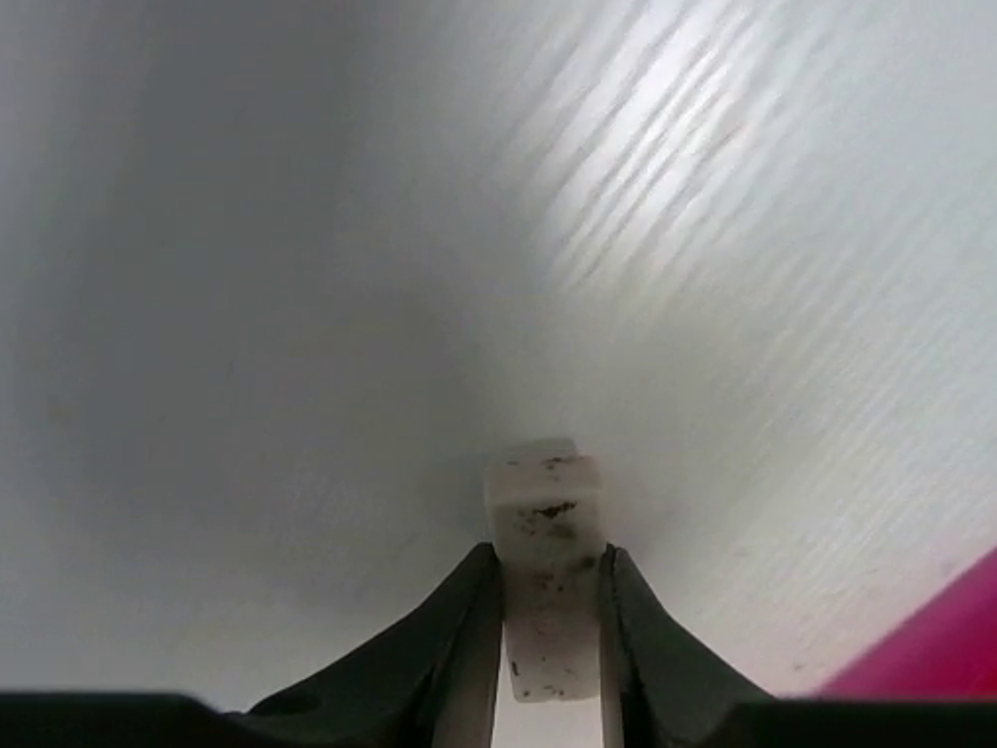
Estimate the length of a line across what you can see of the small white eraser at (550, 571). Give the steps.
Physical size ≈ 5.1 cm
Opposite edges: (538, 445), (562, 697)
Size in the image = √((562 − 538)² + (697 − 445)²) = 253 px
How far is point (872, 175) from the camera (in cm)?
13.3
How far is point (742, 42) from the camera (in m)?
0.12
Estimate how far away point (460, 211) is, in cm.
12.6
